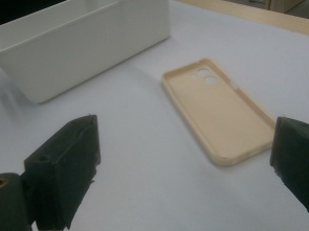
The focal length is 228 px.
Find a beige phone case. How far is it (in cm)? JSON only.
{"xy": [220, 109], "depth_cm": 27.2}
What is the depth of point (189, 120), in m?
0.261
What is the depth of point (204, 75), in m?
0.321
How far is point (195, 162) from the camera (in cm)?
22.8
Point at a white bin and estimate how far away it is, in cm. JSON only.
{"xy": [72, 40], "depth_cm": 30.7}
